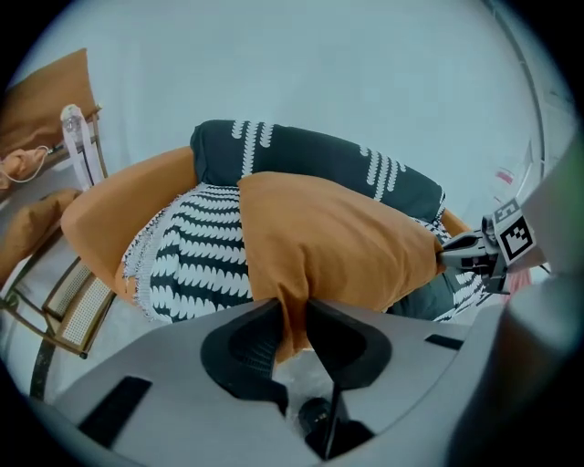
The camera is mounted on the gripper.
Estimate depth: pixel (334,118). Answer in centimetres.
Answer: About 53.4 centimetres.
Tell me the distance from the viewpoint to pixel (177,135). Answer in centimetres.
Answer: Close to 53.5 centimetres.
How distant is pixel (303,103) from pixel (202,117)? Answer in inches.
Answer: Roughly 19.9 inches in a straight line.
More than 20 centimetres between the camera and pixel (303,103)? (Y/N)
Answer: Y
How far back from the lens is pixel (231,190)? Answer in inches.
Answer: Pixel (231,190) sits about 21.8 inches away.
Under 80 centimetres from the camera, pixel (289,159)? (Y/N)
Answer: Y
